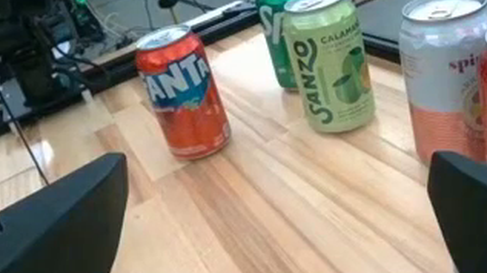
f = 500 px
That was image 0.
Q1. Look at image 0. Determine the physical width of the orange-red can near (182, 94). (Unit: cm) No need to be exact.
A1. 6 cm

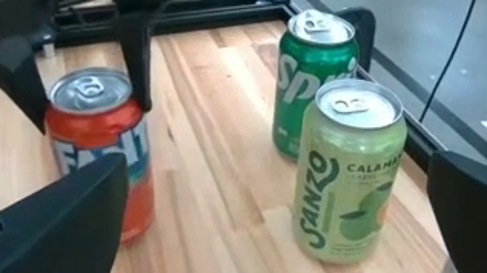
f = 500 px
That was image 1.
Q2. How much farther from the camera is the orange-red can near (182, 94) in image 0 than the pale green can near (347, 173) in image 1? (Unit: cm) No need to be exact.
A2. 15 cm

